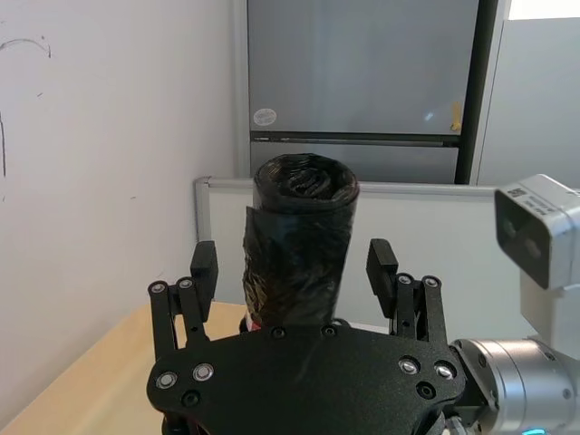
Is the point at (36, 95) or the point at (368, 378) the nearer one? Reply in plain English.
Of the point at (36, 95) and the point at (368, 378), the one in front from the camera's view is the point at (368, 378).
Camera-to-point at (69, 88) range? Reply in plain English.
In camera coordinates, the point at (69, 88) has a depth of 45.0 cm.
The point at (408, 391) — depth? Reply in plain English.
The point at (408, 391) is at a depth of 9.6 cm.
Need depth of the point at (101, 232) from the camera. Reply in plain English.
The depth at the point at (101, 232) is 52.7 cm.
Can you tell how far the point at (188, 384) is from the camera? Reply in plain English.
The photo places the point at (188, 384) at a depth of 9.9 cm.
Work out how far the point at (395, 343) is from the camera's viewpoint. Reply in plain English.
In this image, the depth of the point at (395, 343) is roughly 10.9 cm.
